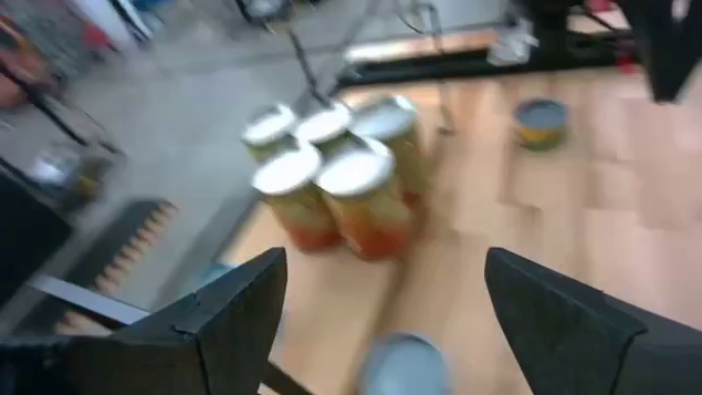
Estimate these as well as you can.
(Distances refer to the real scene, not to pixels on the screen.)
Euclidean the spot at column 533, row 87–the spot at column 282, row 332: 49.2 centimetres.
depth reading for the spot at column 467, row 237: 38.6 centimetres.
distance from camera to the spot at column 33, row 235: 197.7 centimetres.
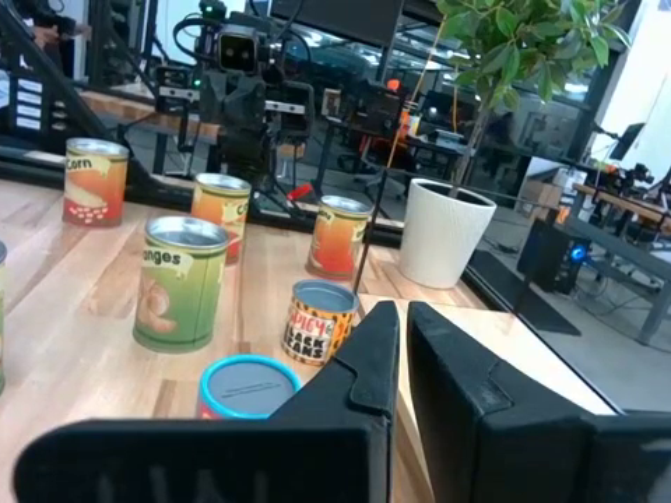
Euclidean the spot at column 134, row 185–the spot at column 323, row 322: 38.0 centimetres.
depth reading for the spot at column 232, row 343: 37.1 centimetres.
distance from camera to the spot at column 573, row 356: 220.0 centimetres.
